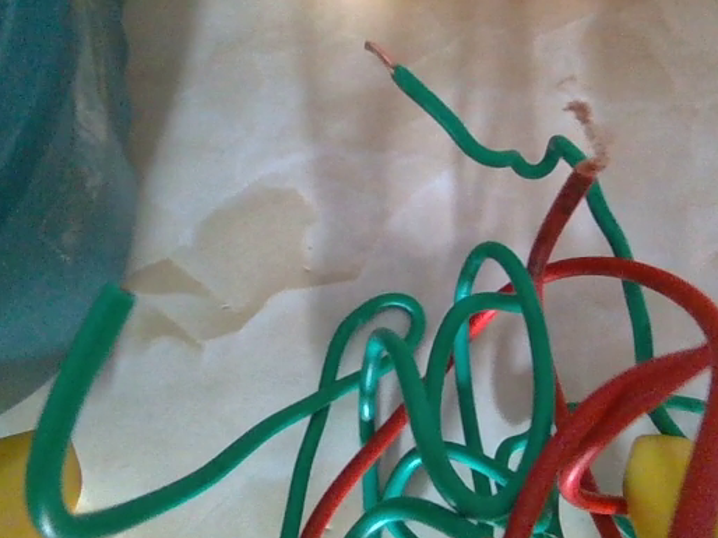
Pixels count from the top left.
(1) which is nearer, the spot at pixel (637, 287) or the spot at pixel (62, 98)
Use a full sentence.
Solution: Out of the spot at pixel (637, 287) and the spot at pixel (62, 98), closest to the camera is the spot at pixel (62, 98).
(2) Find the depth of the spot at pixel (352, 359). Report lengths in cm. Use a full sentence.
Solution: The estimated depth of the spot at pixel (352, 359) from the camera is 11.0 centimetres.
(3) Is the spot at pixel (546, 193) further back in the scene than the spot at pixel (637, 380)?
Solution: yes
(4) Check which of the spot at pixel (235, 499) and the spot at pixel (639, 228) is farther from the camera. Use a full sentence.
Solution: Of the spot at pixel (235, 499) and the spot at pixel (639, 228), the one with the larger depth is the spot at pixel (639, 228).
